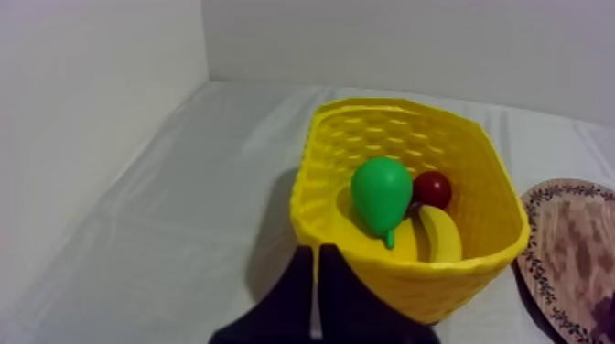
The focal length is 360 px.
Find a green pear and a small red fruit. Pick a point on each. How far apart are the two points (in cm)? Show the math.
Green pear: at (380, 194), depth: about 35.3 cm
Small red fruit: at (432, 189), depth: about 36.7 cm
Gap across the image: about 6.2 cm
Depth gap = 36.7 - 35.3 = 1.4 cm
Distance = sqrt(gap across the image^2 + depth gap^2) = sqrt(6.2^2 + 1.4^2) = 6.4 cm
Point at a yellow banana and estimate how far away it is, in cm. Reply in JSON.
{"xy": [440, 237], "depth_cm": 33.2}
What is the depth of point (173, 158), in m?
0.52
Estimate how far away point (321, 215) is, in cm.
36.1
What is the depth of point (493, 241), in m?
0.27
